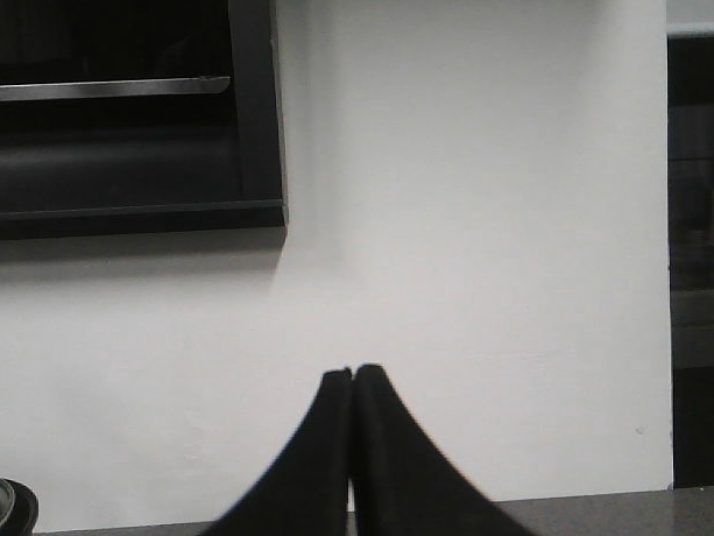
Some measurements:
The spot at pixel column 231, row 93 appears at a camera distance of 525 millimeters.
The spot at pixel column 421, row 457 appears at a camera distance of 80 millimeters.
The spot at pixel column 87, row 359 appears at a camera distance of 596 millimeters.
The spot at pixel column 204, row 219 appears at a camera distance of 518 millimeters.
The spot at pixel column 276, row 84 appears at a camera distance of 526 millimeters.
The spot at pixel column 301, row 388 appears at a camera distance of 613 millimeters.
